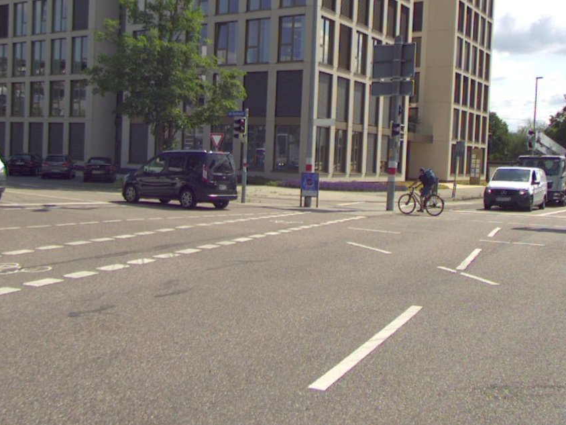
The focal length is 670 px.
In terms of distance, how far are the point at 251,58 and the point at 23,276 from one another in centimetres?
4041

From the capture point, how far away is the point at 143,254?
10158mm

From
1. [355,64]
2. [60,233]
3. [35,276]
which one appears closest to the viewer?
[35,276]

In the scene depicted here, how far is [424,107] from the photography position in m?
68.9

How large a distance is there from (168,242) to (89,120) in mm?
44922

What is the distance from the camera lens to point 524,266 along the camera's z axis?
1052cm

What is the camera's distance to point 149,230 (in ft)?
44.1

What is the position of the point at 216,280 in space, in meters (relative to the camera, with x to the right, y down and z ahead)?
(-0.83, 0.81, 8.30)

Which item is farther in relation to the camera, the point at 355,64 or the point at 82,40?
the point at 82,40

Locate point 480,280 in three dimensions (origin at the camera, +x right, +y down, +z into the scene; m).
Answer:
(2.60, 0.86, 9.11)

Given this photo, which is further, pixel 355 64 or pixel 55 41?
pixel 55 41

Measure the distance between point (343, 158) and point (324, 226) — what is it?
107 ft

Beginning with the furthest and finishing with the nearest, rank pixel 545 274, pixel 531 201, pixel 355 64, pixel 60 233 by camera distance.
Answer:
pixel 355 64, pixel 531 201, pixel 60 233, pixel 545 274

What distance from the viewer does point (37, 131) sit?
5745 centimetres

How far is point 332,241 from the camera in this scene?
12841 mm

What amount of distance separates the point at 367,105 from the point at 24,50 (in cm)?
3093

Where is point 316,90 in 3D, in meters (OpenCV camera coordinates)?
(2.10, -7.64, 43.19)

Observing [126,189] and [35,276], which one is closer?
[35,276]

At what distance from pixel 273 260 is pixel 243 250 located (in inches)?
35.4

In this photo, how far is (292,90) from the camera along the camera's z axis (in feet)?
144

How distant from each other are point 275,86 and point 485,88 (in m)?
40.4

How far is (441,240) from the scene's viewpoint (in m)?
13.9

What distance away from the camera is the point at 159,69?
32742 mm
